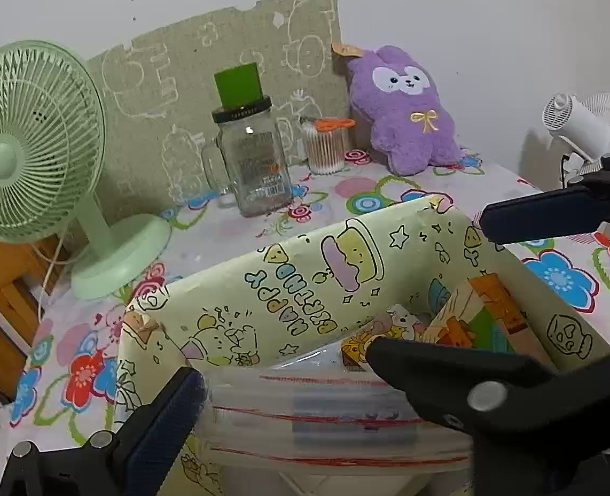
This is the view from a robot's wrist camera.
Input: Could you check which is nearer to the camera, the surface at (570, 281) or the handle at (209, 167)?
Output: the surface at (570, 281)
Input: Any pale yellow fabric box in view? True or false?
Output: true
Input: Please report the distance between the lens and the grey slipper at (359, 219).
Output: not in this picture
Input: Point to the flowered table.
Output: (251, 224)
